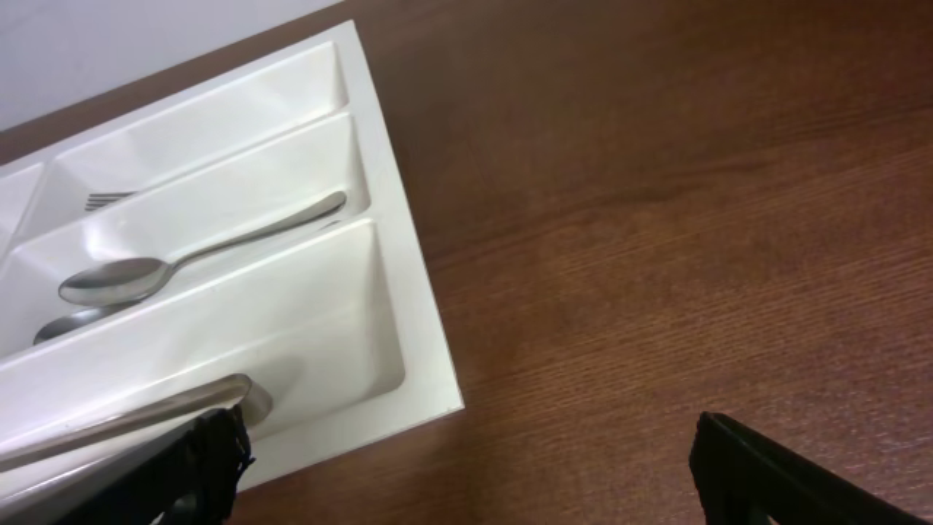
[request] By how much should the gripper move forward to bring its tips level with the spoon at (127, 279)? No need to be exact.
[reply] Close to 0.20 m.
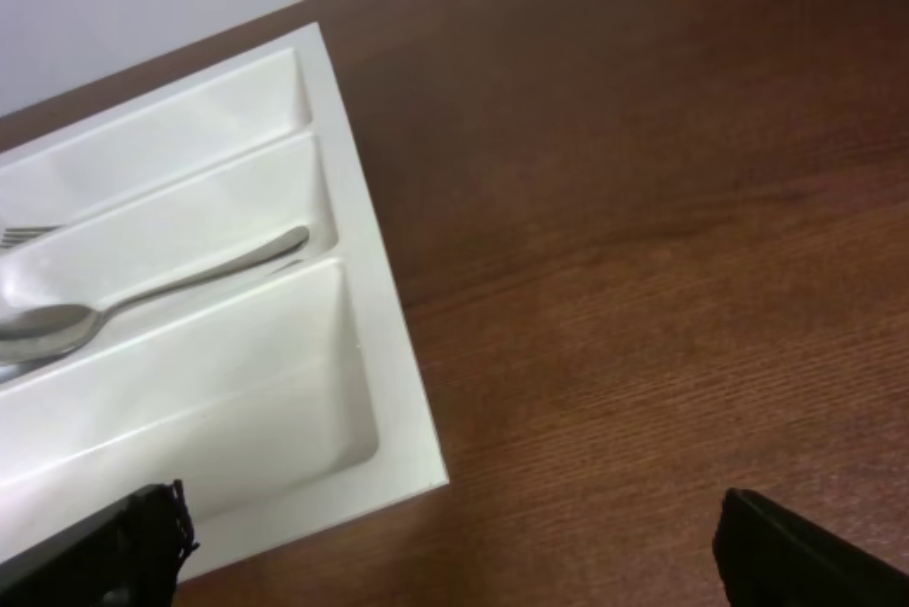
[request] By how much should the gripper move forward to bring its tips level with the spoon at (44, 331)? No need to be exact.
[reply] Close to 0.20 m.
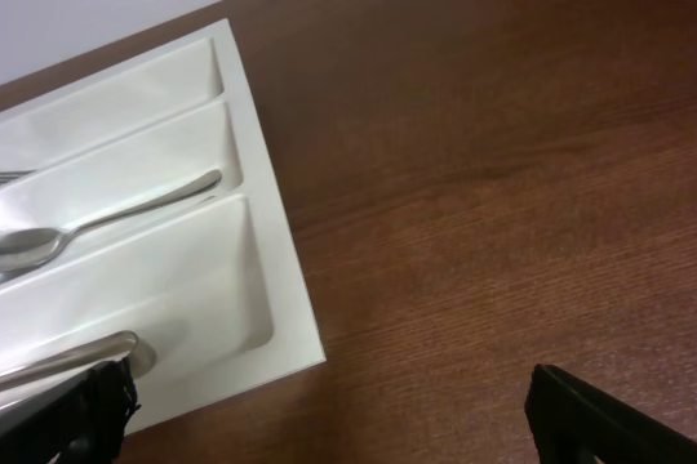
[request] By how much should the gripper move forward to bring its tips level with the spoon at (25, 249)? No need to be exact.
[reply] Close to 0.20 m.
